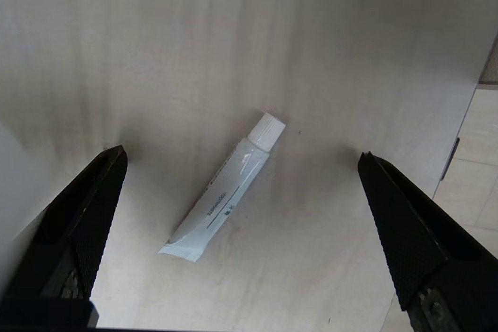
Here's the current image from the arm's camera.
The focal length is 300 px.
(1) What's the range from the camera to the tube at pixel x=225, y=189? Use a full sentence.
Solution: From the viewpoint of this photo, the tube at pixel x=225, y=189 is 129 millimeters away.
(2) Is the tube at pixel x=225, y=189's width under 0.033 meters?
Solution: yes
